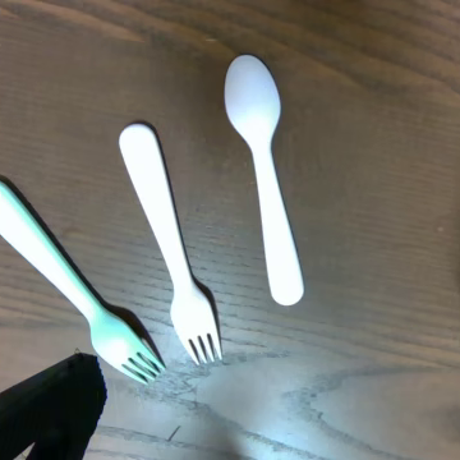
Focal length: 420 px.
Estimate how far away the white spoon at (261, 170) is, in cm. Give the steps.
Actual size ≈ 16.0 cm
Edge pixels: (245, 55), (281, 302)
Size in pixels = √((281 - 245)² + (302 - 55)²) = 250 px
Depth = focal length × actual size / size in pixels = 420 × 16.0 / 250 = 26.9 cm
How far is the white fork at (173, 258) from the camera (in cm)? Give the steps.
Actual size ≈ 16.1 cm
Edge pixels: (130, 125), (207, 362)
Size in pixels = √((207 - 130)² + (362 - 125)²) = 249 px
Depth = focal length × actual size / size in pixels = 420 × 16.1 / 249 = 27.2 cm
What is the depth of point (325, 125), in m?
0.269
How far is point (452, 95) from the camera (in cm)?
27.6
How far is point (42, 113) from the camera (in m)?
0.249
